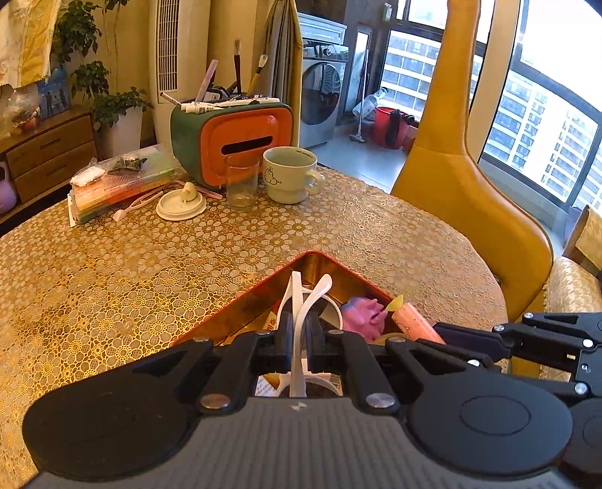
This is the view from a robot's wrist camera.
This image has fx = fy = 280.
[INFO] straight-line distance point (340, 113) to point (219, 56) (m): 1.26
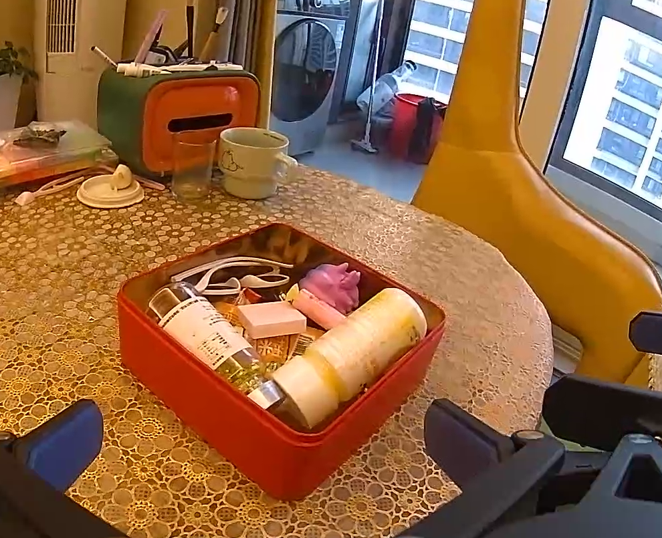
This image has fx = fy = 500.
[INFO] straight-line distance point (360, 149) to point (400, 65) (m): 0.69
